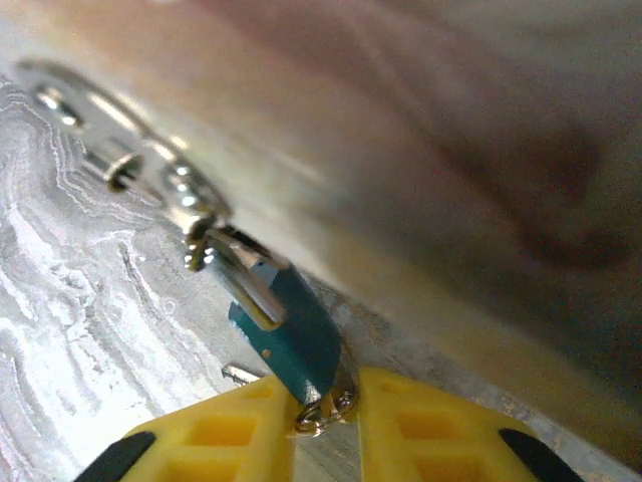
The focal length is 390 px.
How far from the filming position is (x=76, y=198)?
0.123 metres

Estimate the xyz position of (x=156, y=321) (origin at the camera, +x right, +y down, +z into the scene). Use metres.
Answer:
(-0.046, 0.022, 0.109)

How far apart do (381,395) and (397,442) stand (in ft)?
0.053

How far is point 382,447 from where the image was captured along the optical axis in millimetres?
61

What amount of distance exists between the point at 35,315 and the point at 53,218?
3.0 cm

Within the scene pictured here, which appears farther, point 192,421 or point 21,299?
point 21,299

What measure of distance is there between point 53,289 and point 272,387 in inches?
3.11

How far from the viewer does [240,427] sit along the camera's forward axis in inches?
2.85

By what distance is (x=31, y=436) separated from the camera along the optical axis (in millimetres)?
106

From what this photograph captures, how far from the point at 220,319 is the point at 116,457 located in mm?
49

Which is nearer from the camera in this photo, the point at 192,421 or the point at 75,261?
the point at 192,421

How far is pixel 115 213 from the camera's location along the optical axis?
0.119 metres

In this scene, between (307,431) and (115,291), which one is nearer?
(307,431)

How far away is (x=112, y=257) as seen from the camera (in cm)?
11.6

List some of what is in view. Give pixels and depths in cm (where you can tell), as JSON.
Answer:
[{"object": "table", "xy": [91, 301], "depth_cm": 11.3}, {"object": "padlock", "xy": [290, 336], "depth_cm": 7.5}, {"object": "bright flat metal bar", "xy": [246, 281], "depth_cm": 6.7}, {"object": "box", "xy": [452, 150]}, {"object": "thin wire ring", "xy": [312, 415]}]

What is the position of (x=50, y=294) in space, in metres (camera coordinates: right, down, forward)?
(-0.081, 0.016, 0.116)

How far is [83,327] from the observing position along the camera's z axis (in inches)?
4.39

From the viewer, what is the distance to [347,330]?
101 millimetres
